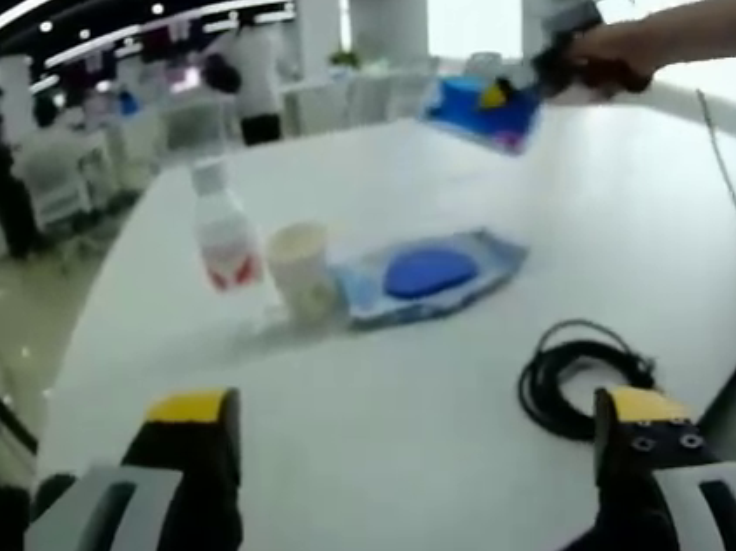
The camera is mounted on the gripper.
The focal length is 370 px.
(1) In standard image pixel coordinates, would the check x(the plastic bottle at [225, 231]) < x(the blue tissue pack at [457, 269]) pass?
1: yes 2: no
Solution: 1
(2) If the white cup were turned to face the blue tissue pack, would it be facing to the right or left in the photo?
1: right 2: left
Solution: 1
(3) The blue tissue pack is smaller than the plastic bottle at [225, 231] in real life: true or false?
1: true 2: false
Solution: 2
